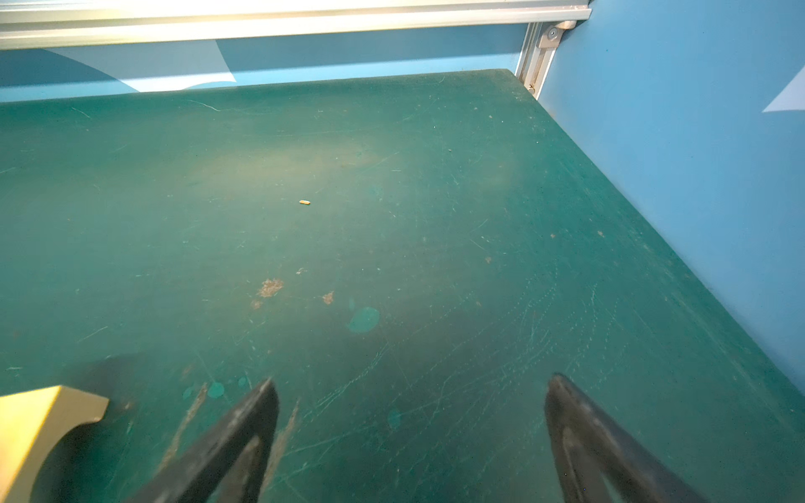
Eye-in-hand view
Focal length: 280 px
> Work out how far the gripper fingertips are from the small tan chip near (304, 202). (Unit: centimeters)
18.0
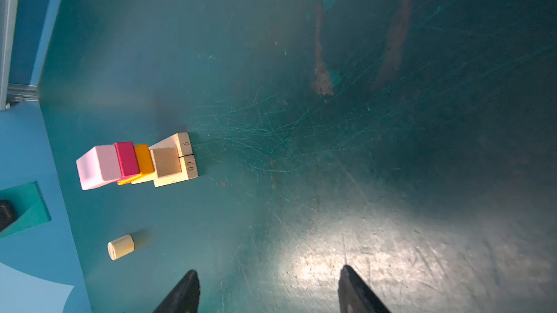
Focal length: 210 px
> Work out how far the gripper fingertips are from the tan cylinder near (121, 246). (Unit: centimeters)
36.3
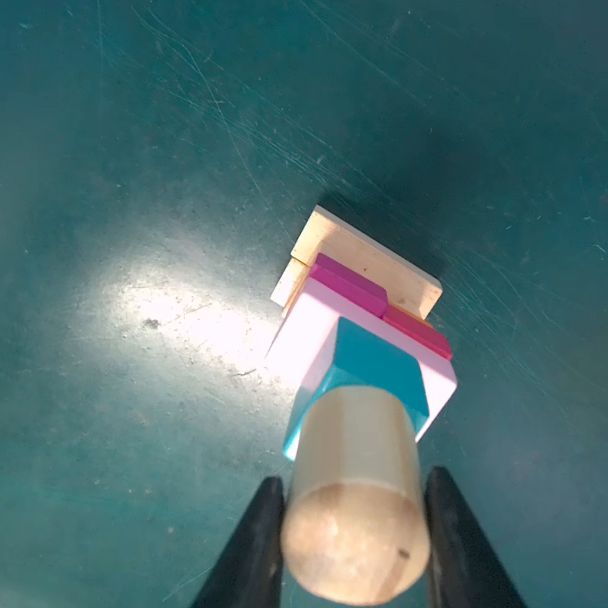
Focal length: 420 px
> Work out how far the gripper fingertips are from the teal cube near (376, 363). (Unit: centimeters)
3.7
